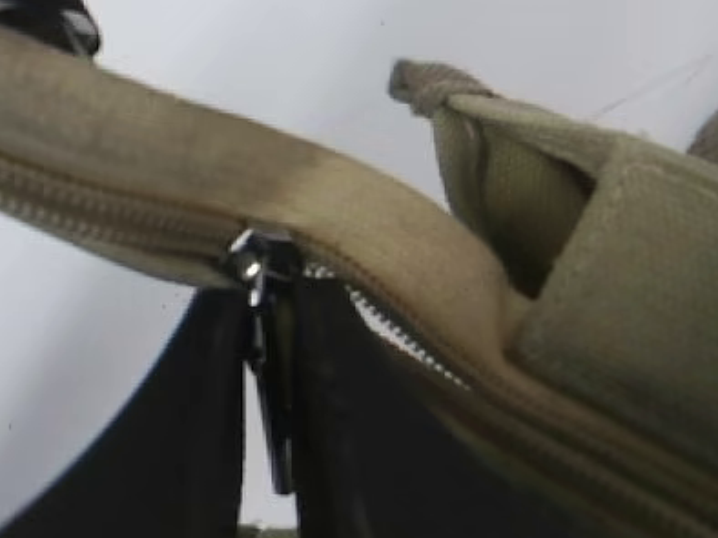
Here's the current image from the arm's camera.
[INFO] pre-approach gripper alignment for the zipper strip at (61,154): 0.025 metres left, then 0.031 metres up
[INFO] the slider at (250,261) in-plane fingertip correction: 0.003 metres left, then 0.016 metres up
